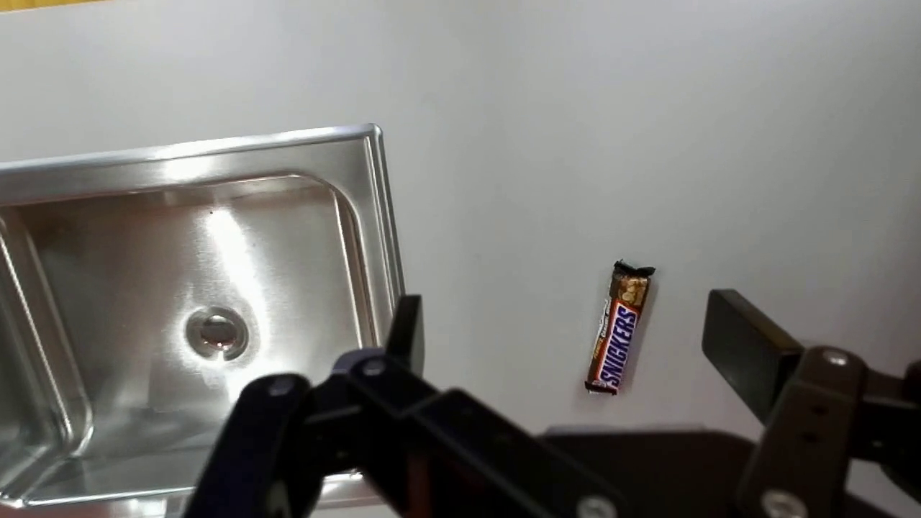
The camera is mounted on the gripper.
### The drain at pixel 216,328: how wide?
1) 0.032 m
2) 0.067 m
2

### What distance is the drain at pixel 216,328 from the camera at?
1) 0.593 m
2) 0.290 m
1

